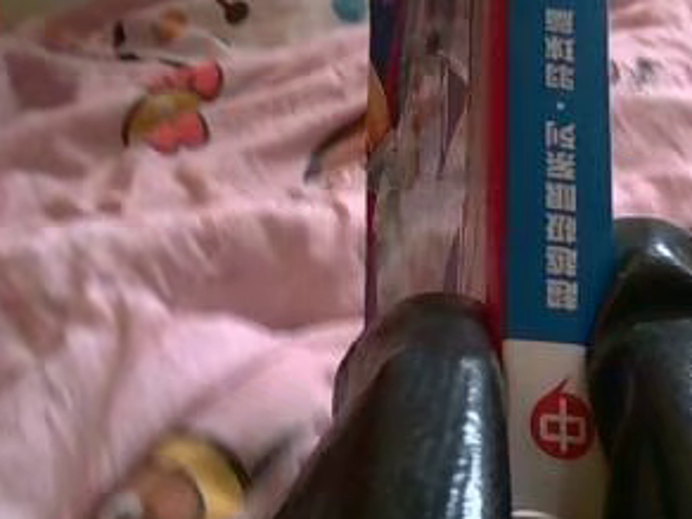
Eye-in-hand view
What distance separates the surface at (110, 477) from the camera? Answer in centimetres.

29.5 cm.

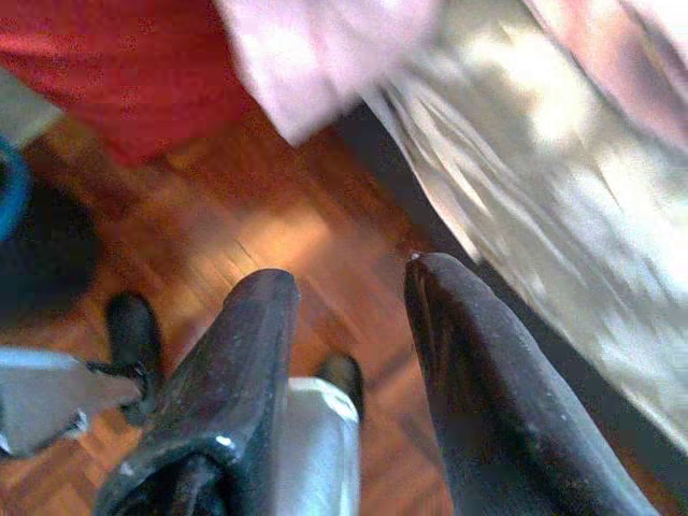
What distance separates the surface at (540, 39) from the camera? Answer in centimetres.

24.6 cm.

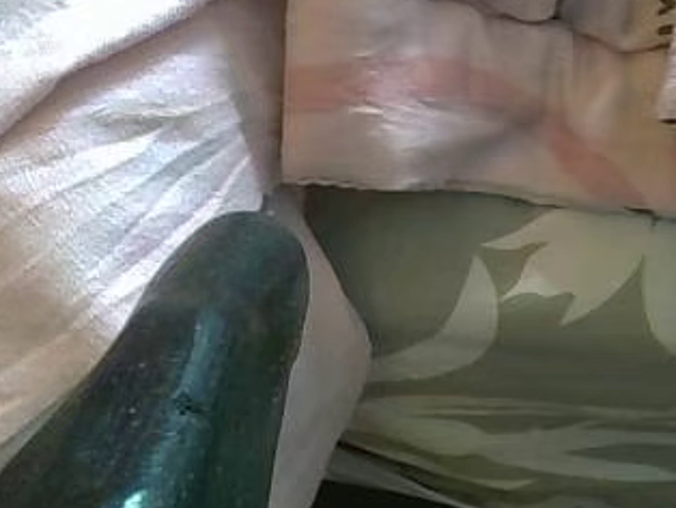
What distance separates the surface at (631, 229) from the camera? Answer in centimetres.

23.0 cm.

